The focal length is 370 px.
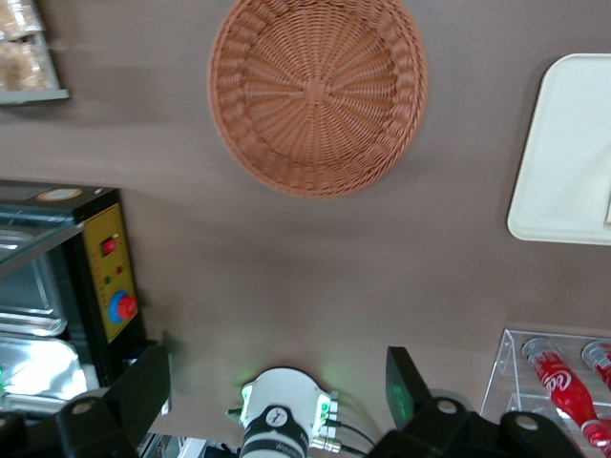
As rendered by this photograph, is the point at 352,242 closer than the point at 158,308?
Yes

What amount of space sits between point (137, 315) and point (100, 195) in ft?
0.862

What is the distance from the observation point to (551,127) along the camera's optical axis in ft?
1.698

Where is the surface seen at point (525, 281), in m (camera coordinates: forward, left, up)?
(0.618, -0.365, -0.081)

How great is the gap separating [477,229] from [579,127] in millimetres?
193

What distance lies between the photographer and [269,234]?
0.642 meters

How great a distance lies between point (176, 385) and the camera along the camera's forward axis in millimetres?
821

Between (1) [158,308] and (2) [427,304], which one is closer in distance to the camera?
(2) [427,304]

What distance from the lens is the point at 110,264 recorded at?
24.69 inches

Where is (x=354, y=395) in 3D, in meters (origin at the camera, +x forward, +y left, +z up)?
(0.767, -0.097, -0.336)

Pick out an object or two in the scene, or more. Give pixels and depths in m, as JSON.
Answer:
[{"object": "cooker", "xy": [57, 287], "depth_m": 0.577}]

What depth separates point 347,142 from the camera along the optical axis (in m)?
0.558

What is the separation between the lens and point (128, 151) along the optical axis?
613 mm

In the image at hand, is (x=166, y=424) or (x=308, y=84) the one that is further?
(x=166, y=424)

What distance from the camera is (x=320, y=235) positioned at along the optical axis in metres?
0.631

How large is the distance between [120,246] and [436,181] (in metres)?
0.545

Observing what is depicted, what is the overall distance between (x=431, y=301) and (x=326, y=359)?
238mm

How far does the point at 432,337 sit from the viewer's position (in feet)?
2.248
